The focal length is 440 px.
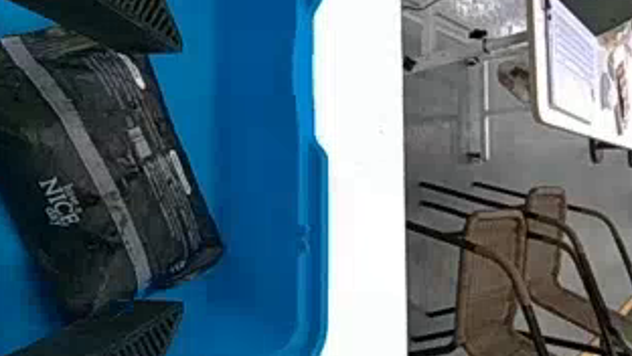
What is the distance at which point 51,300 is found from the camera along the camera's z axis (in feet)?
0.698

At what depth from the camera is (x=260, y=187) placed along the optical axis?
0.840 ft

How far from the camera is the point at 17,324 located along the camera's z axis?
0.663 ft

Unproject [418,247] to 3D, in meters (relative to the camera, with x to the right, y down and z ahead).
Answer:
(0.418, 0.284, 1.773)

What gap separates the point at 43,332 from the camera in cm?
20.9

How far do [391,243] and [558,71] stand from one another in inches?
28.53

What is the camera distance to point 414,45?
176.8 cm

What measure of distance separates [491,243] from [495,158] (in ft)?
3.604

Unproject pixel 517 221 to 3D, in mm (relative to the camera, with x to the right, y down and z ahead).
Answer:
(672, 145, 1425)

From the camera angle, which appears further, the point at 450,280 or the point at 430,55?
the point at 450,280

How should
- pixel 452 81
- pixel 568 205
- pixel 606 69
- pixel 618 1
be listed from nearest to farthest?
1. pixel 618 1
2. pixel 606 69
3. pixel 568 205
4. pixel 452 81

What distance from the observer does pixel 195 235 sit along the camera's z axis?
23.9 centimetres

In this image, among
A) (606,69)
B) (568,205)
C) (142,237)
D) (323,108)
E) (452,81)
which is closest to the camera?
(142,237)

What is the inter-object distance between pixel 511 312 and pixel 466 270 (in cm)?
41.6

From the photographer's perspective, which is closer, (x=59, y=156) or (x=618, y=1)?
(x=59, y=156)

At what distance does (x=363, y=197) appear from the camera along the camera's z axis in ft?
1.264

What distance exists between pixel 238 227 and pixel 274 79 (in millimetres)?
90

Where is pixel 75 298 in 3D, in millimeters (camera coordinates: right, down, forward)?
(-108, 54, 204)

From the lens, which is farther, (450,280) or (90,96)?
(450,280)

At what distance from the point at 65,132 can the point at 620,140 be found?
61.39 inches

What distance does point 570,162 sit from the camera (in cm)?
319.7

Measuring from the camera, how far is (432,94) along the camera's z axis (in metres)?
1.878

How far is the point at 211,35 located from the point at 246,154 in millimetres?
81
